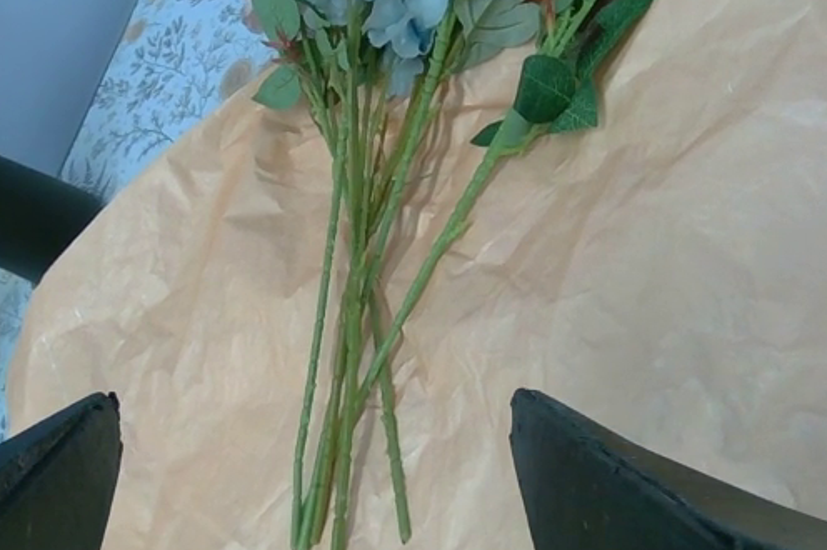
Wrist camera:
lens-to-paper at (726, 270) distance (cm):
27
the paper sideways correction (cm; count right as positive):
+15
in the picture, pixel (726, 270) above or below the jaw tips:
above
